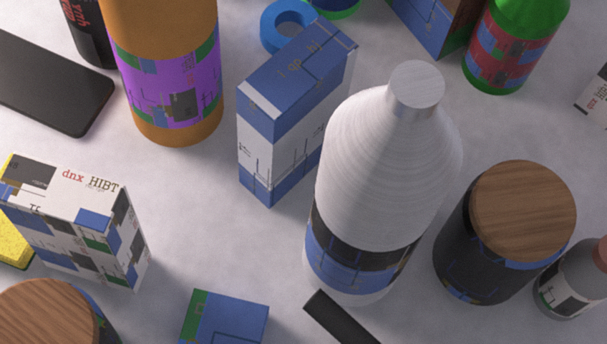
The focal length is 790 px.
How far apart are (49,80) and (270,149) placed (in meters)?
0.269

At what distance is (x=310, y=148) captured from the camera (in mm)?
687

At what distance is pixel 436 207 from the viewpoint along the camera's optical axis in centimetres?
50.4

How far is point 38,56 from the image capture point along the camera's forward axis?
764 millimetres

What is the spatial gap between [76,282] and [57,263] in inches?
1.15

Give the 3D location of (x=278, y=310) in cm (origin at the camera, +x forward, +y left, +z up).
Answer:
(68.7, 2.2, -12.0)

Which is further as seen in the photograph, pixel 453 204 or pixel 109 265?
pixel 453 204

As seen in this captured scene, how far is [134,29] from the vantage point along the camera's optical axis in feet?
1.861

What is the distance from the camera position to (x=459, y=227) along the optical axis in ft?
2.026

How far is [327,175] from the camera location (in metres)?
0.499

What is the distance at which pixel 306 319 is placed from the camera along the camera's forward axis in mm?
685

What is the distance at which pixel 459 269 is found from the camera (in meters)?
0.649

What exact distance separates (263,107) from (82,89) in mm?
262

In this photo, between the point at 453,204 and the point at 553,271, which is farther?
the point at 453,204

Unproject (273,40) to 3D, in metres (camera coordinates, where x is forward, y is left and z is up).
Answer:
(0.775, 0.030, 0.129)

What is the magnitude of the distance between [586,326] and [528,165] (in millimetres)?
185

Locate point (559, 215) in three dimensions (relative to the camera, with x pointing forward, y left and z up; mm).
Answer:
(590, -191, -32)

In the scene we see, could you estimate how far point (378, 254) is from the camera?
556mm

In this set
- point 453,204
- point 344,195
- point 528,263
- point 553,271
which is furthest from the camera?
point 453,204

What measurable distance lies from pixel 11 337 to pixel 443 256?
1.136 ft

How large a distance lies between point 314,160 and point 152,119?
15.1cm

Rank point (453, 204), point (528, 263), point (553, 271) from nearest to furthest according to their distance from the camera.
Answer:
point (528, 263), point (553, 271), point (453, 204)
